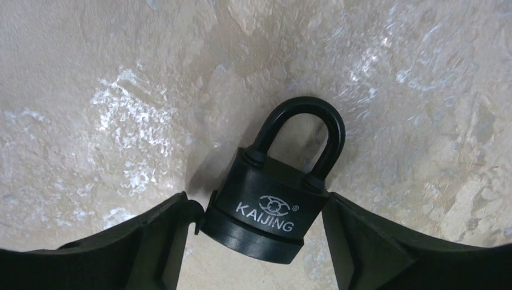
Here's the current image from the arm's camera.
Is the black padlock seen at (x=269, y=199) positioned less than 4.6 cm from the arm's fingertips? yes
